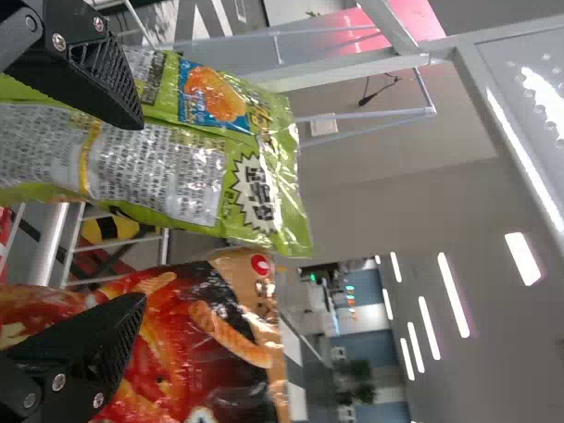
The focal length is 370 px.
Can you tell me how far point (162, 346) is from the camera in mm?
163

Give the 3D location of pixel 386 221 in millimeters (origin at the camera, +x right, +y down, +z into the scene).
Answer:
(481, 47, 1675)

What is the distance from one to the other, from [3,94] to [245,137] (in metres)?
0.14

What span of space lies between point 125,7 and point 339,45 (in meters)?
1.01

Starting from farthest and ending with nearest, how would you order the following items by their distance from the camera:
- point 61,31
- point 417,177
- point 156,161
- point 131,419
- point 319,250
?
point 319,250
point 417,177
point 156,161
point 131,419
point 61,31

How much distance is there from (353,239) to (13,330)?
67.04 inches

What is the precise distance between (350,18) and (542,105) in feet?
6.67

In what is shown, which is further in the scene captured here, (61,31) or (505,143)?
(505,143)

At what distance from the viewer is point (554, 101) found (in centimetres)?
25.1

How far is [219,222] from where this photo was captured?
209mm

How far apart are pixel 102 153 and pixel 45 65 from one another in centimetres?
8.7

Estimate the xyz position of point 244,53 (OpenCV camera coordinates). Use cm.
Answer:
(-18.9, -79.0, 180.7)

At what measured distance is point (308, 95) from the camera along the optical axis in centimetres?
175.0

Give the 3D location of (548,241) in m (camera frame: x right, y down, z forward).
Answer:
(0.156, 0.017, 0.210)

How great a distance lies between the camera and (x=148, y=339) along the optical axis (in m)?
0.16

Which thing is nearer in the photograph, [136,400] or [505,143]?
[136,400]

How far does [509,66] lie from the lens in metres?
0.28

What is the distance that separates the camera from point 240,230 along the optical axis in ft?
0.69

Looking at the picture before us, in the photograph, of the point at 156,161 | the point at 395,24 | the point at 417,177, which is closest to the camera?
the point at 156,161

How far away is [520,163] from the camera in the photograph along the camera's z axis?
0.23m

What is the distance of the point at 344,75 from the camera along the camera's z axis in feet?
1.04

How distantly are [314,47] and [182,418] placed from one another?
5.973ft

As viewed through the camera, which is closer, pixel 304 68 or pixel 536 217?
pixel 536 217
